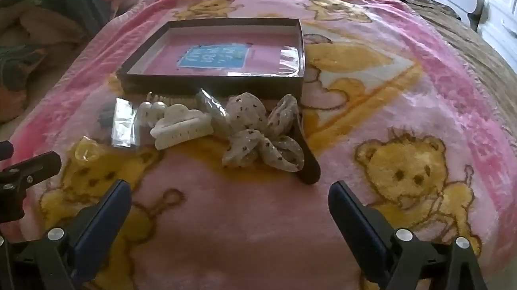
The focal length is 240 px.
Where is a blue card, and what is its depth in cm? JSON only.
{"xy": [228, 56], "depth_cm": 43.6}
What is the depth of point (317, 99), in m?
0.335
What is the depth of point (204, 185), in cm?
24.3
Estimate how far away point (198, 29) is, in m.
0.527
